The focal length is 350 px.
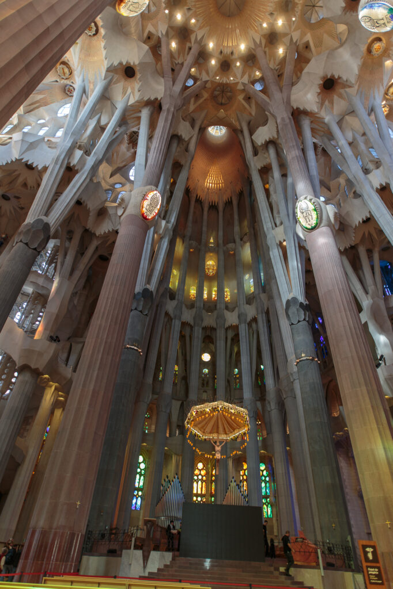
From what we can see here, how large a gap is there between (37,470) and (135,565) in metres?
10.0

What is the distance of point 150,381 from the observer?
18.9 metres

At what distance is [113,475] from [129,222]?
8.67 meters

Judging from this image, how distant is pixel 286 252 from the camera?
19.3m

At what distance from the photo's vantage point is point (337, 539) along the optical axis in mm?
11055

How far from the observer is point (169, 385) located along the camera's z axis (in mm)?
20531

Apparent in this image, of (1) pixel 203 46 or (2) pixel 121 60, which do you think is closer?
(2) pixel 121 60

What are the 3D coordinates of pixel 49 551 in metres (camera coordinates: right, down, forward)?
(-2.82, 4.96, 6.76)

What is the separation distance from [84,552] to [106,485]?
305 cm

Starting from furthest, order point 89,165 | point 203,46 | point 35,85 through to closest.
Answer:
point 203,46
point 89,165
point 35,85

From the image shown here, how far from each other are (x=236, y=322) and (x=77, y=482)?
18.2 m

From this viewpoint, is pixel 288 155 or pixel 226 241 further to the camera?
pixel 226 241

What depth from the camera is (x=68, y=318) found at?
20234mm

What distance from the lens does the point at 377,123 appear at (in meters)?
15.2

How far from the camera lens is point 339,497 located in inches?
465

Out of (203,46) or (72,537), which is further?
(203,46)

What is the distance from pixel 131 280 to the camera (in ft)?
36.2

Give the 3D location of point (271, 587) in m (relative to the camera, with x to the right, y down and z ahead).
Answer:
(1.12, 4.37, 5.24)

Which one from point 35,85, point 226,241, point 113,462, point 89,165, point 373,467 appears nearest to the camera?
point 35,85

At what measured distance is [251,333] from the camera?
79.4 ft

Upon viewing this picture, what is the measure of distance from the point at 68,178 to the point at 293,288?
11719 millimetres

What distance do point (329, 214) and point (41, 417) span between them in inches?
594

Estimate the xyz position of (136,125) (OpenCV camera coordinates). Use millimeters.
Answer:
(-2921, -8312, 17234)
